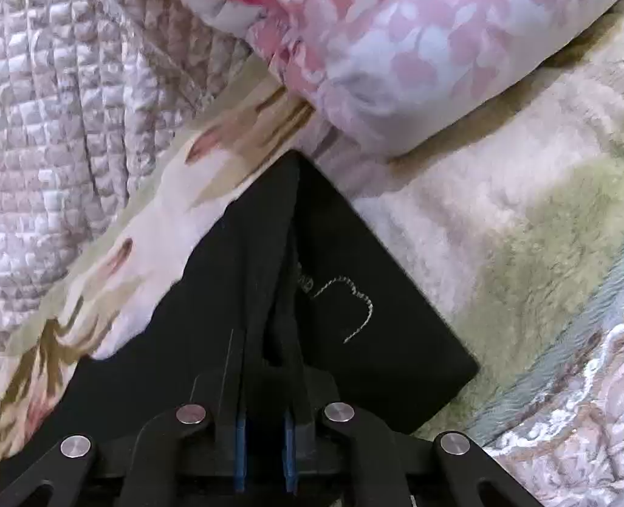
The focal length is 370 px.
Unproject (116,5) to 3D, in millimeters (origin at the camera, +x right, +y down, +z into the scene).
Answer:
(-241, -324, 354)

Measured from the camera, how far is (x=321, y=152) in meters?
0.282

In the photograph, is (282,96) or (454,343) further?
(282,96)

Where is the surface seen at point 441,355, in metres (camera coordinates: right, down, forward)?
(0.058, 0.044, 0.153)

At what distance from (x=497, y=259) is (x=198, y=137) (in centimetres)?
35.4

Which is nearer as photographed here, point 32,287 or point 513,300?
point 513,300

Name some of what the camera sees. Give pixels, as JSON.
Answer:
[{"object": "pants", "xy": [257, 276]}]

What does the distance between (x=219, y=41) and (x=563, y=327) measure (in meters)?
0.505

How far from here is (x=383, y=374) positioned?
158 mm

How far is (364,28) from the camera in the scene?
13.2 cm

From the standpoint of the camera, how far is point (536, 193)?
0.153 m

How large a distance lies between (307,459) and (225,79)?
52.7cm

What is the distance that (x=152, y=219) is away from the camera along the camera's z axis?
408 millimetres

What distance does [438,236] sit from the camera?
181 millimetres

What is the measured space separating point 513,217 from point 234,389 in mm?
142

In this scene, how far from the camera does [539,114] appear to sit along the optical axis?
177mm

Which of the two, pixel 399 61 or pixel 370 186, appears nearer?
pixel 399 61

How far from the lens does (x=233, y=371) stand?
9.6 cm
